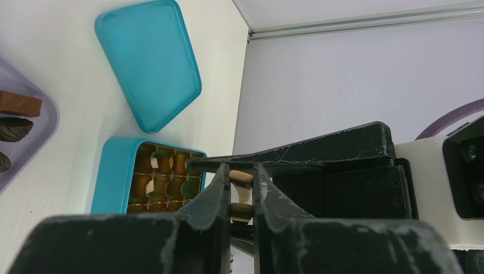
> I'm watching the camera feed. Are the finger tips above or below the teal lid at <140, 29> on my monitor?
below
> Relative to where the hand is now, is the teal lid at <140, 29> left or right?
left
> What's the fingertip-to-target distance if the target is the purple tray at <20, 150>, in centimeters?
24.7 cm
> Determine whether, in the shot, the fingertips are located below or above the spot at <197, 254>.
above
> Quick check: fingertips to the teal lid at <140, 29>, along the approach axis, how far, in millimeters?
291 mm
